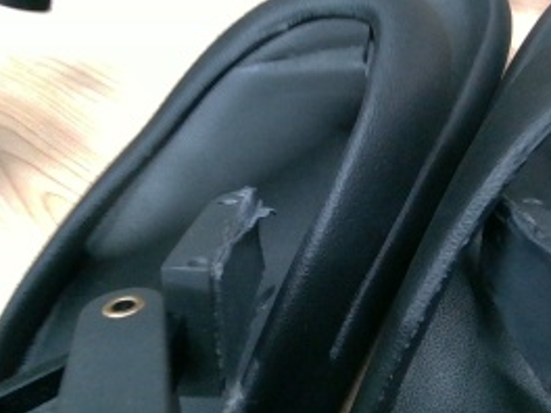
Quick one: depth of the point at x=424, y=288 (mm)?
Close to 85 mm.
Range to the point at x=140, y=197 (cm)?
Roughly 18.7 cm.
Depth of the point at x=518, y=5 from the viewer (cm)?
Roughly 16.9 cm from the viewpoint.
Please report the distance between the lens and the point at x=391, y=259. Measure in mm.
About 93 mm from the camera.
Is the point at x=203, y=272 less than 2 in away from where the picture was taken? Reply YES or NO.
NO
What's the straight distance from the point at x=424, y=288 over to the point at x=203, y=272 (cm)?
About 4.2 cm apart.
